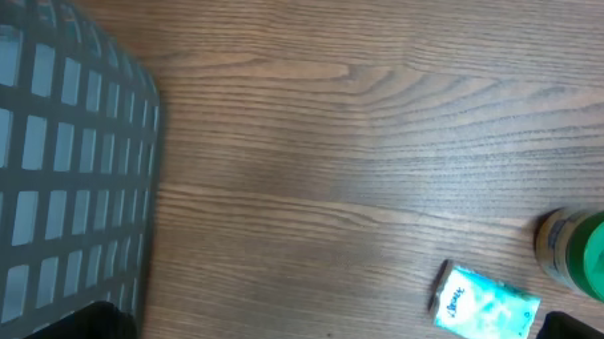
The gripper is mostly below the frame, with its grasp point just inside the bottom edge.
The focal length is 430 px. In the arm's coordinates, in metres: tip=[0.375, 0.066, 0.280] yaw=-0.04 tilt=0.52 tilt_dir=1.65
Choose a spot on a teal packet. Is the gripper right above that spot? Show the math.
Teal packet: at (482, 309)
Spot straight below the gripper: (352, 234)
Offset right in the image ≈ 0.104 m
Offset up in the image ≈ -0.057 m
Image right, in the arm's axes = (cos(yaw), sin(yaw)) = (cos(-0.04), sin(-0.04)) = (0.999, -0.040)
Image up, in the arm's axes = (-sin(yaw), cos(yaw)) = (0.040, 0.999)
Move = offset right · image right + offset up · image up = 0.104 · (0.999, -0.040) + (-0.057) · (0.040, 0.999) = (0.102, -0.061) m
Target = tip + move = (0.375, 0.066) + (0.102, -0.061) = (0.477, 0.005) m
Distance to move = √(0.102² + (-0.061)²) = 0.119 m
Lined up (within 0.02 m)? 0.119 ≥ 0.02, so no
